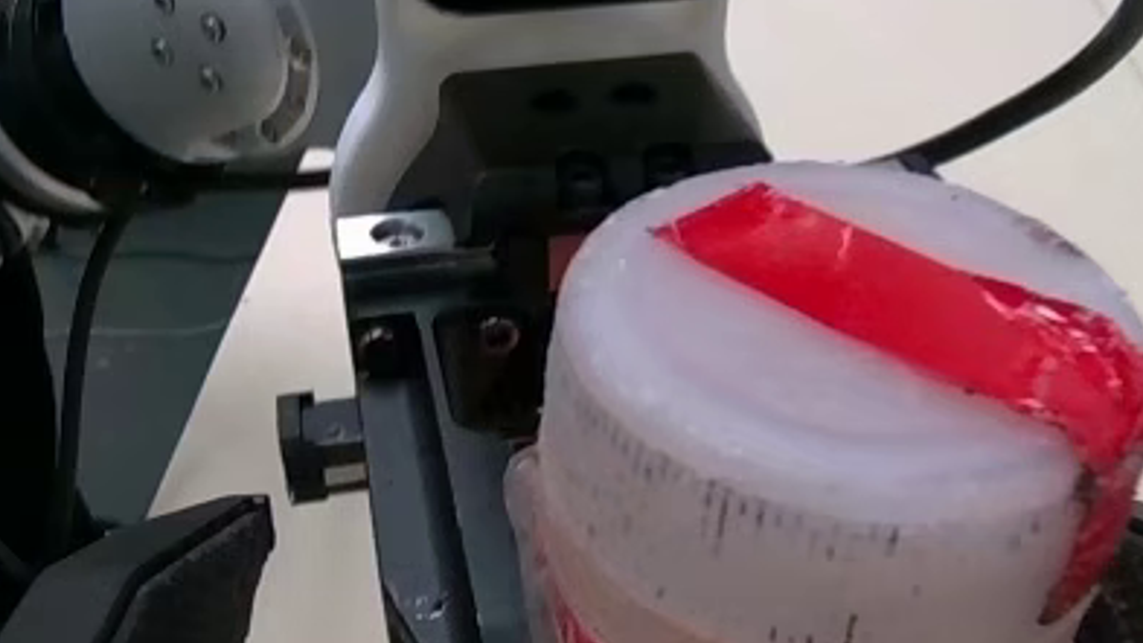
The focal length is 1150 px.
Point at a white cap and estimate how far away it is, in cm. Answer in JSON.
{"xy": [818, 536], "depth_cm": 6.6}
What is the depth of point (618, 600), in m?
0.077
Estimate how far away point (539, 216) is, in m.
0.138
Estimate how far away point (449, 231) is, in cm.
14.2
